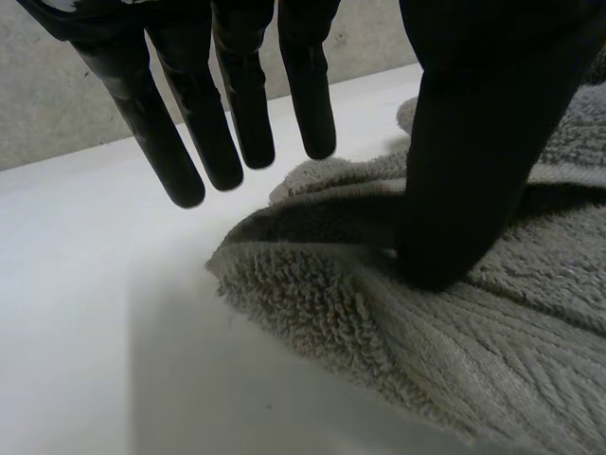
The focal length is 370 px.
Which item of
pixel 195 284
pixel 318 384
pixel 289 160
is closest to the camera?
pixel 318 384

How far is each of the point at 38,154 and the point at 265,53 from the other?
38.8 centimetres

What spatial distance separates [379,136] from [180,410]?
41.8cm

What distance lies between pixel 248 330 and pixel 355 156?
0.284m

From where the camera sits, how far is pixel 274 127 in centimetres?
55.8

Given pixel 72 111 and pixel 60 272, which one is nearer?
pixel 60 272

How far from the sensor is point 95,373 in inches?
9.54

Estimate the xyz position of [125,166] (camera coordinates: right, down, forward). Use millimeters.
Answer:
(-240, -86, 497)

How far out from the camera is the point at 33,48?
0.502 m

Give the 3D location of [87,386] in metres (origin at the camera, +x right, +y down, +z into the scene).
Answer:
(-0.139, 0.100, 0.236)

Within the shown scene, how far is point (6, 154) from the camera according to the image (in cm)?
53.5

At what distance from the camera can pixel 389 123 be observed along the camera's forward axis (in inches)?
21.22

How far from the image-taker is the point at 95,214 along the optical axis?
39.7 centimetres

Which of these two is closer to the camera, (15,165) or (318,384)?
(318,384)

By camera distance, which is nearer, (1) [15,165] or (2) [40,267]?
(2) [40,267]

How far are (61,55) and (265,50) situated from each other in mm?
302

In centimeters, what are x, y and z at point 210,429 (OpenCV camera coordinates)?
(-5.2, 11.2, 20.7)

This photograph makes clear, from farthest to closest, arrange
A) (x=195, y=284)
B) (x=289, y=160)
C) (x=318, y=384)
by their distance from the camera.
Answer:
1. (x=289, y=160)
2. (x=195, y=284)
3. (x=318, y=384)

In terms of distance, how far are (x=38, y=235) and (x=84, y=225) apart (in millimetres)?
44

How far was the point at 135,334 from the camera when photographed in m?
0.266

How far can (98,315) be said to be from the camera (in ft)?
0.927

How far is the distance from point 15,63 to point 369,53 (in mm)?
566

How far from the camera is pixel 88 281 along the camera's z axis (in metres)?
0.312
